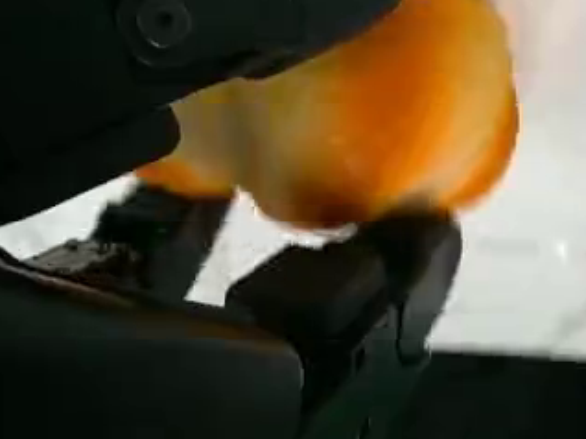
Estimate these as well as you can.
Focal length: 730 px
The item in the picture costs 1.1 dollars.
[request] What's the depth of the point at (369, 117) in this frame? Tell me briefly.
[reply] I'd estimate 0.119 metres.
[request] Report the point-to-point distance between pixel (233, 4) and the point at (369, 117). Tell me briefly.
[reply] Somewhere around 0.040 metres.
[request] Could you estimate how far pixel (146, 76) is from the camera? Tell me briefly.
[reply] Around 0.080 metres.
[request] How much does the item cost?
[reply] It costs 1.1 dollars.
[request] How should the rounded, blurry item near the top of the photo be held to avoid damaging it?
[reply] Hold it with a light, even squeeze, in case it is soft.
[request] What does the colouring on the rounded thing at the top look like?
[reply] It is uneven, blending from pale yellow to deep orange with a darker brown patch.
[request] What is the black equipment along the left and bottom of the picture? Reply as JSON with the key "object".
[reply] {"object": "gripper"}
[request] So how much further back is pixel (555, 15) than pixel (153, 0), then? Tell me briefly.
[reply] It's 0.070 metres deeper.
